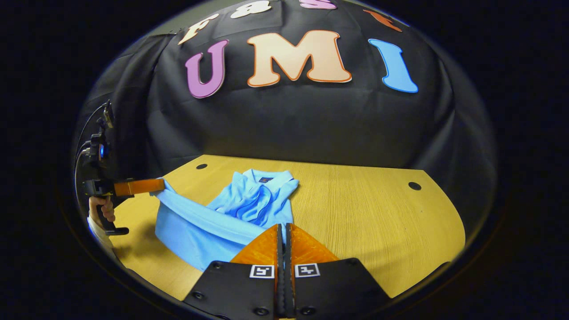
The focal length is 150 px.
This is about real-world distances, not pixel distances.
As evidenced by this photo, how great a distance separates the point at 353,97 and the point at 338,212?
404mm

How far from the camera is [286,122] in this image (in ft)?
1.620

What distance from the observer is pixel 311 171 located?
19.70 inches

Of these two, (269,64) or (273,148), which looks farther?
(273,148)

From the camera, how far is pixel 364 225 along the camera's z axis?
0.238m

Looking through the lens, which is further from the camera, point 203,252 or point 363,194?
point 363,194

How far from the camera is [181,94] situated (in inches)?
19.05

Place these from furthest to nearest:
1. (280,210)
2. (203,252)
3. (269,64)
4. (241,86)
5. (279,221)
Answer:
(241,86) → (269,64) → (280,210) → (279,221) → (203,252)

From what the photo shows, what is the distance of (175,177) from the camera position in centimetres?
47.2

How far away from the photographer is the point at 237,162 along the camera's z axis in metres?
0.597

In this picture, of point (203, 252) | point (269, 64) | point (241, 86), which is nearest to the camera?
point (203, 252)

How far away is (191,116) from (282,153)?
492mm

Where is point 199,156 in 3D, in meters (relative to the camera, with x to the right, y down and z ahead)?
(-0.474, -0.046, 0.691)

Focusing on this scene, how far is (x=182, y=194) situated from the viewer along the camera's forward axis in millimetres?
364

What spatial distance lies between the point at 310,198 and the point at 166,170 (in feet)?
3.134

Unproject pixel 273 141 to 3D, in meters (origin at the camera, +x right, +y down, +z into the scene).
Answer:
(-0.045, -0.100, 0.551)

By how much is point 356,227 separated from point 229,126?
592 mm

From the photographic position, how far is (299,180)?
44.5 centimetres

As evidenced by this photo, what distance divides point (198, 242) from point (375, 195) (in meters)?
0.442

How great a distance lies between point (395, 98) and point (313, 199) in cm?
48.4

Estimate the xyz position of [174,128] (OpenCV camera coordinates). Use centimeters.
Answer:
(-63.2, -22.9, 60.2)

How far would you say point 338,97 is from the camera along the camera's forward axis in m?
0.398

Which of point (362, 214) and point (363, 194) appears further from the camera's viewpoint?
point (363, 194)
